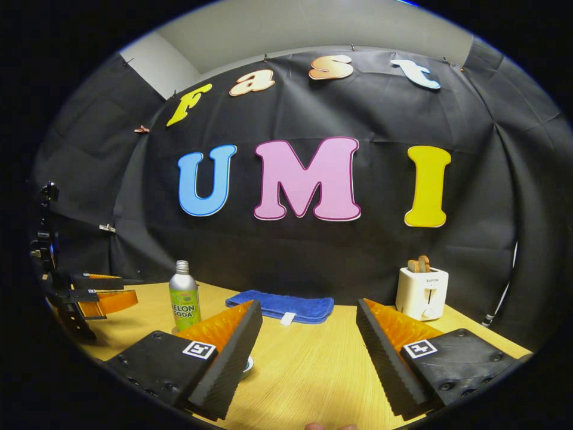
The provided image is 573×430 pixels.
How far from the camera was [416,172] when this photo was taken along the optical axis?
20.54 inches

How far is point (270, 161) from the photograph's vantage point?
0.723 metres

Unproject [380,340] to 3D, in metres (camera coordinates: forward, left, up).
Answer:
(0.071, -0.047, -0.075)

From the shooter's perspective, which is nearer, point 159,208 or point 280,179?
point 280,179

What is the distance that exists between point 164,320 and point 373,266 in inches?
27.75

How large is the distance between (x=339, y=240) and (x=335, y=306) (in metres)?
0.283

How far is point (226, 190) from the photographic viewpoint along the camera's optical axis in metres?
0.782

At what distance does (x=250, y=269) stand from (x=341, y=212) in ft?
1.409

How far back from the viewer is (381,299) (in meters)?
0.567

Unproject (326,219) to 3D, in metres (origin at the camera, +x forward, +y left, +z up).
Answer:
(0.638, -0.136, -0.017)

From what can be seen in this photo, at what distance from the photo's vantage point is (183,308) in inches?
12.43

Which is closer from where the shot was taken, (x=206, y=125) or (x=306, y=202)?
(x=306, y=202)

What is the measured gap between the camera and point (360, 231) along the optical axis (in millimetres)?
600

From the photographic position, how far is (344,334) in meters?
0.393

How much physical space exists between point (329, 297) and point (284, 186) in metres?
0.498

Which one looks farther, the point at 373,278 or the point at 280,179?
the point at 280,179

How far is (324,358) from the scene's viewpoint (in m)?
0.285
